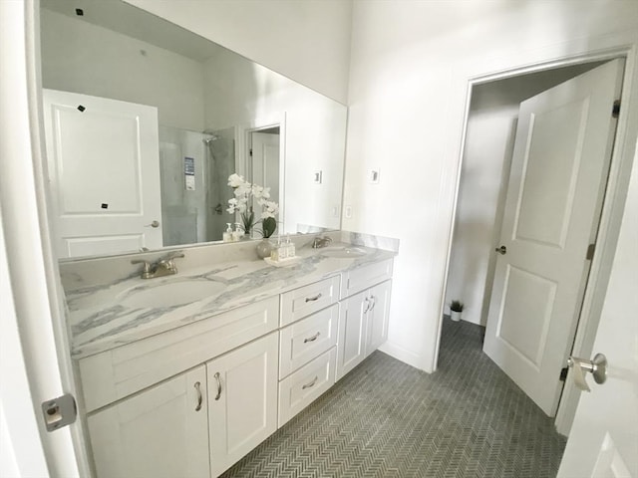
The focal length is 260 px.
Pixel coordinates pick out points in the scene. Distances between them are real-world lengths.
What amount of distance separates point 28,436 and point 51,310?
19 centimetres

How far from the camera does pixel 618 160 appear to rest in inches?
49.4

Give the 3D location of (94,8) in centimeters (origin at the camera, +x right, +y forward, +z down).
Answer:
(-89, 104, -92)

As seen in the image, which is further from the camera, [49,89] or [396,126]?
[396,126]

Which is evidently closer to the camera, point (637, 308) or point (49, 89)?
point (637, 308)

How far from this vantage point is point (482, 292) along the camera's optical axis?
2.70 metres

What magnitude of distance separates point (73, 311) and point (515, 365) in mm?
2513

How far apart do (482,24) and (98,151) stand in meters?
2.16

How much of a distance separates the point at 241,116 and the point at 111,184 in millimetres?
807

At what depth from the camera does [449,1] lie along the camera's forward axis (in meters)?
1.64

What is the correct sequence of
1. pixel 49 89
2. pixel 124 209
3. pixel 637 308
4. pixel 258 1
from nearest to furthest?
pixel 637 308
pixel 49 89
pixel 124 209
pixel 258 1

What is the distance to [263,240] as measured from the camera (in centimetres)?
168

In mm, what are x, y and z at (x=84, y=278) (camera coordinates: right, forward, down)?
(-980, 1092, 164)

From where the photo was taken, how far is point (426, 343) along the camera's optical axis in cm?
193

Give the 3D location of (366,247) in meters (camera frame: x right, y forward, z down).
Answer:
(0.39, 2.18, 0.07)

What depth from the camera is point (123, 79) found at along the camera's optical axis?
1.16 meters

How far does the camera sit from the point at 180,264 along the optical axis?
1.37 metres

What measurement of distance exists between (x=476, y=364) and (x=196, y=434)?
80.2 inches

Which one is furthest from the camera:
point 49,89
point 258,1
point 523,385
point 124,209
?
point 523,385

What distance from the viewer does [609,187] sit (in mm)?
1282

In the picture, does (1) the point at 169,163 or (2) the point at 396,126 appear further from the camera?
(2) the point at 396,126

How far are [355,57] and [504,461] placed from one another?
9.08 feet

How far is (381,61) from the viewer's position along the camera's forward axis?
1.97 metres
